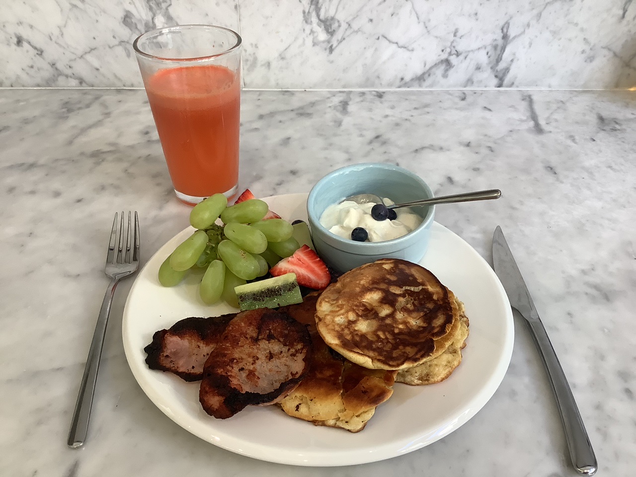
At full length, the drinking glass measures close to 6.0 inches.
The physical width of the browned pancake at (386, 315) comes out to 3.9 inches.
The drinking glass measures 3.1 inches across.
For the white ceramic plate, the width is 9.7 inches.
From the white ceramic plate at (300, 436) to the metal spoon at (431, 200) it is 8.6 inches.
The real width of the bunch of green grape is roughly 4.3 inches.
